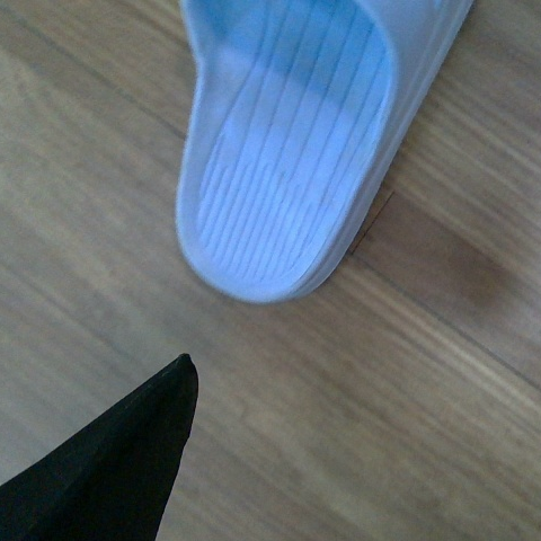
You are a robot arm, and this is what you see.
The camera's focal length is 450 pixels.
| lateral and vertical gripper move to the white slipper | 1.8 centimetres to the left; 4.6 centimetres up. |
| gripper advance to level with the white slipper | 10.6 centimetres. |
